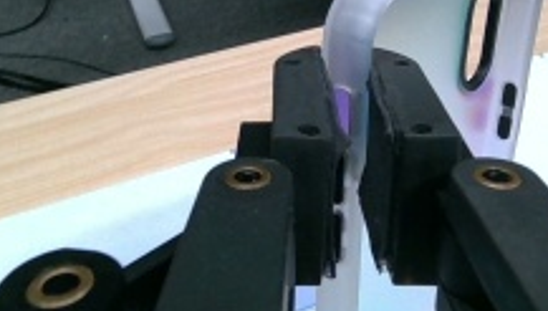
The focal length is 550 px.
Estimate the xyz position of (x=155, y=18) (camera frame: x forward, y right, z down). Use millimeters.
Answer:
(1390, -301, -349)

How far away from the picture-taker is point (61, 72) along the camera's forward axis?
130.2 cm

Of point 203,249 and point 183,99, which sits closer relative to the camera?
point 203,249

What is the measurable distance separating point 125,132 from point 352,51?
0.736 feet

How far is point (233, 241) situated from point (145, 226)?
0.19 metres

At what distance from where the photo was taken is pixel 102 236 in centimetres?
23.9

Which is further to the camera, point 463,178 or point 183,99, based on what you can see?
point 183,99

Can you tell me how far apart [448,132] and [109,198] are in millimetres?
200

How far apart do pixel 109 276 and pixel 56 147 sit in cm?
25.1

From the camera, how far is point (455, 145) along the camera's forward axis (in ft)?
0.26

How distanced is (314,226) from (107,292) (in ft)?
0.11

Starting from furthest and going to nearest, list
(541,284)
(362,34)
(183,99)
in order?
(183,99)
(362,34)
(541,284)

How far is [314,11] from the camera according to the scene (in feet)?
4.88

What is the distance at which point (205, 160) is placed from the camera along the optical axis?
0.874 ft

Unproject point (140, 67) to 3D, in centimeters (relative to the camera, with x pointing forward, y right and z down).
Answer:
(131.7, -31.8, -21.3)

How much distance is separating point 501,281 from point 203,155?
0.24 meters

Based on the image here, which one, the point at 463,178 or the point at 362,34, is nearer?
the point at 463,178

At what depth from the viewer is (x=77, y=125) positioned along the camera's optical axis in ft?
1.00

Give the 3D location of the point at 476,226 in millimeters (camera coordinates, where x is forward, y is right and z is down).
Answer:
(66, 25, 9)

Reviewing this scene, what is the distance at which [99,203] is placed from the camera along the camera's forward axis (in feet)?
0.82

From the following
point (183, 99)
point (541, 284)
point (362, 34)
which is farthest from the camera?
point (183, 99)

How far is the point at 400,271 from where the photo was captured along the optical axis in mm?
87

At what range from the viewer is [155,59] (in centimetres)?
133.5
